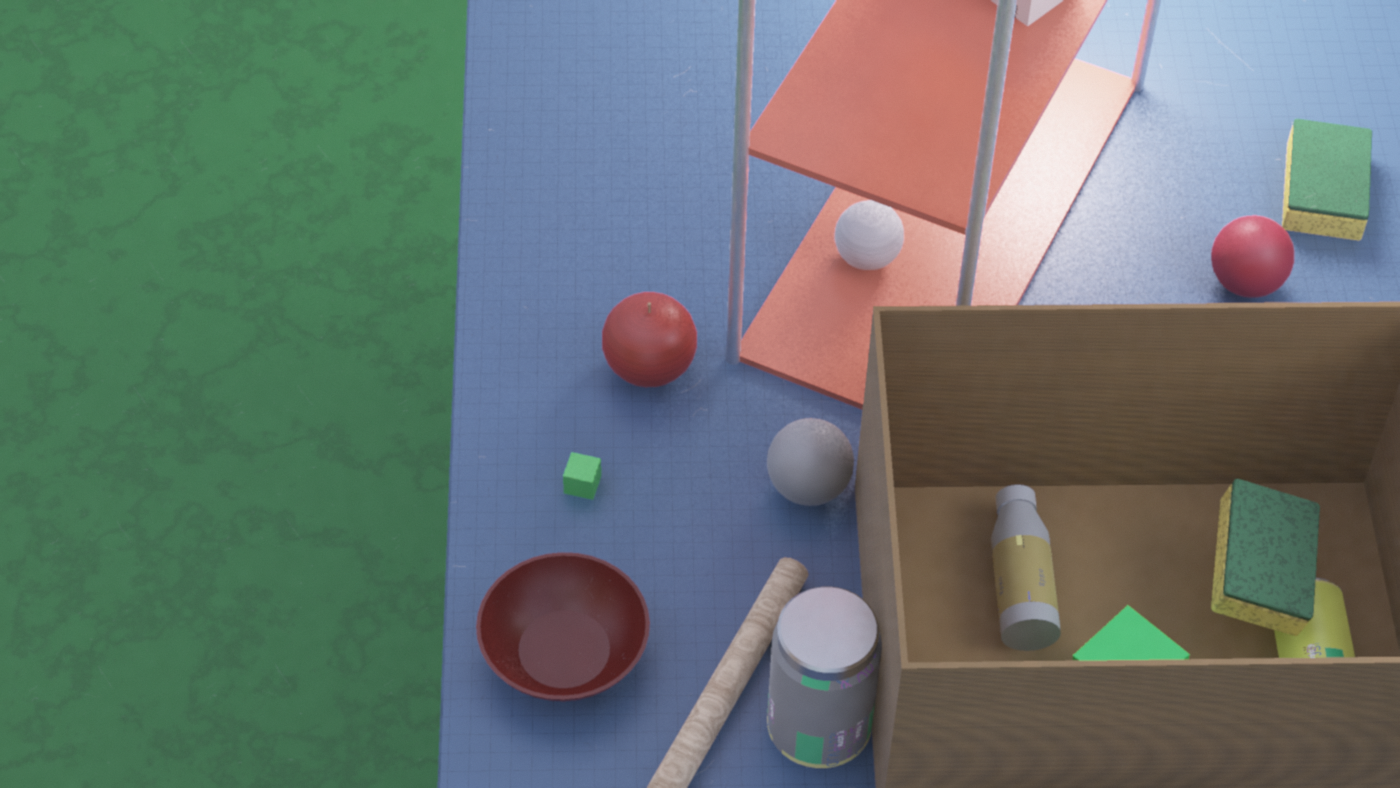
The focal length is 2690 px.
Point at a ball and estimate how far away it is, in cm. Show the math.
Pixel: (810, 461)
Edge pixels: (810, 418), (810, 505)
Apparent size = 505 − 418 = 87 px
Real size ≈ 6.6 cm
Depth = focal length × real size / apparent size = 2690 × 6.6 / 87 = 204.1 cm
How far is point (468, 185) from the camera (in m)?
2.267
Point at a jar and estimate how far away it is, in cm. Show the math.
Pixel: (823, 677)
Edge pixels: (770, 673), (877, 681)
Apparent size = √((877 − 770)² + (681 − 673)²) = 107 px
Real size ≈ 7.4 cm
Depth = focal length × real size / apparent size = 2690 × 7.4 / 107 = 186.0 cm
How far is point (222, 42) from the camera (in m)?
3.230
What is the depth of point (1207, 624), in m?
2.009
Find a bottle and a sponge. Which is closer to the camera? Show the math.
Bottle: pixel (1023, 572), depth ≈ 198.3 cm
Sponge: pixel (1327, 179), depth ≈ 224.2 cm
Compare the depths: 198.3 < 224.2
Closer: bottle
